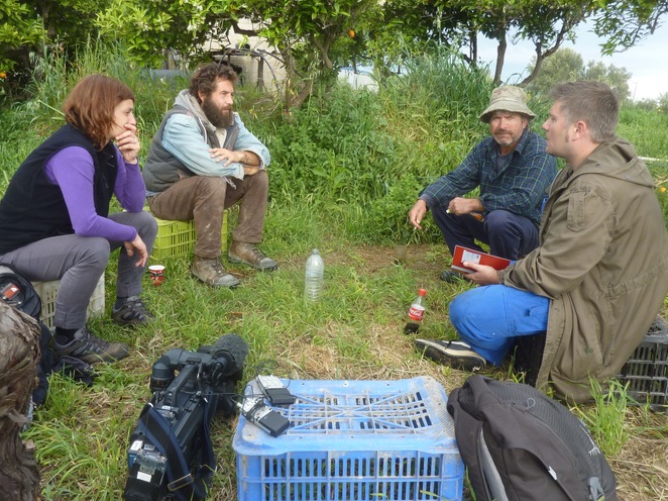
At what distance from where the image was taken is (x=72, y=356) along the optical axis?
2930 millimetres

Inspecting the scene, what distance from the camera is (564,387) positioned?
2752mm

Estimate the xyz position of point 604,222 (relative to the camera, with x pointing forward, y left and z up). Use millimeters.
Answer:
(2539, -1209, 124)

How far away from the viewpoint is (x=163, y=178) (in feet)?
14.1

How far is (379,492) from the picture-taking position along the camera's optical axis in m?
2.02

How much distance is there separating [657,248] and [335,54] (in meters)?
5.36

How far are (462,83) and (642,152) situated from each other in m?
4.71

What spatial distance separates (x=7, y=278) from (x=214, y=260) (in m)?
1.68

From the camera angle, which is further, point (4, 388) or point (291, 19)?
point (291, 19)

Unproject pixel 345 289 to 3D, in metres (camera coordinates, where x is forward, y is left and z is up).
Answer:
(4.02, -0.08, -0.27)

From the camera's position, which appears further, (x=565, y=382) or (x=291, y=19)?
(x=291, y=19)

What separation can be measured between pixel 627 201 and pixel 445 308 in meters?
1.58

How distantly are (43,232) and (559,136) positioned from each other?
2.65 metres

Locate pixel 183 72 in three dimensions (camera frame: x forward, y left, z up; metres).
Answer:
(6.99, 1.87, 2.21)

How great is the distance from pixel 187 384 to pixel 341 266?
2426 millimetres

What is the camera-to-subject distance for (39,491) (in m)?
2.12

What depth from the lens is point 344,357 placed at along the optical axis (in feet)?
10.5

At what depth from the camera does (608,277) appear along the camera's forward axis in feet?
8.68

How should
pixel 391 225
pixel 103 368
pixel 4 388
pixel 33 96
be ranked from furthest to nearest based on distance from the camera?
pixel 33 96
pixel 391 225
pixel 103 368
pixel 4 388

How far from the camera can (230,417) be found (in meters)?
2.61

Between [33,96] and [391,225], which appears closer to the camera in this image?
[391,225]

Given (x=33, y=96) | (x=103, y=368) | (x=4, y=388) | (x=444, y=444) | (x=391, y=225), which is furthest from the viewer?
(x=33, y=96)

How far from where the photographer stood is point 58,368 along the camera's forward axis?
9.29 feet
